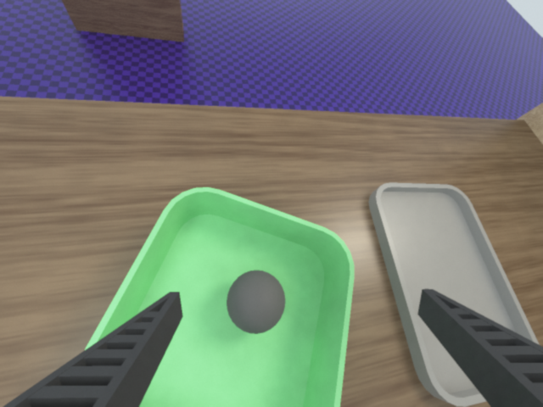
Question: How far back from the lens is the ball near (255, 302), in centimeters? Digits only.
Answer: 19.8

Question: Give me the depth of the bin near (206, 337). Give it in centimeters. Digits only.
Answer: 22.8

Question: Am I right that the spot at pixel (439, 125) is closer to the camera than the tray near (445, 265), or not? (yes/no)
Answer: no

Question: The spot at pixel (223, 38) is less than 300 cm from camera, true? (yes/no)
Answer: yes

